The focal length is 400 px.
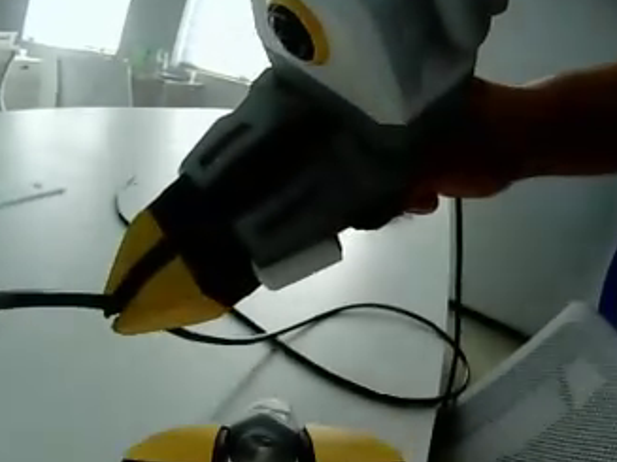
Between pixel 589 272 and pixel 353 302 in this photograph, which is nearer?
pixel 353 302

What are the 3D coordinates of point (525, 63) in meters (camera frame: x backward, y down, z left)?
(-1.877, -0.945, -1.249)

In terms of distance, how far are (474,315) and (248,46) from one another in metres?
2.436

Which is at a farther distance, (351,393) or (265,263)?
(351,393)

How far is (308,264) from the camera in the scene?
146 millimetres

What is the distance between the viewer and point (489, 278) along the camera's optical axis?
2.302m

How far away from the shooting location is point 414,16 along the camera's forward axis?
9.8cm

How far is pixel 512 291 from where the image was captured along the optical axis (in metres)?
2.255

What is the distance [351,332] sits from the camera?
43.3 centimetres

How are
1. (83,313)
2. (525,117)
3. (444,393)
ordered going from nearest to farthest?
(525,117), (83,313), (444,393)

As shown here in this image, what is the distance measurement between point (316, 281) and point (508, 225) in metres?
2.054

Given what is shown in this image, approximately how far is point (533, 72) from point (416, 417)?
7.269 feet

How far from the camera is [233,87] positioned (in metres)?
2.684

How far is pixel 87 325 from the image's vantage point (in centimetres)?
30.0

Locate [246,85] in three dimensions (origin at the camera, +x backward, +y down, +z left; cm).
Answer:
(-264.2, -102.1, 41.7)

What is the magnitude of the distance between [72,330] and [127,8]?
365.7 centimetres

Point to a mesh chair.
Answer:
[576,423]

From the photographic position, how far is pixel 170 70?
2805mm
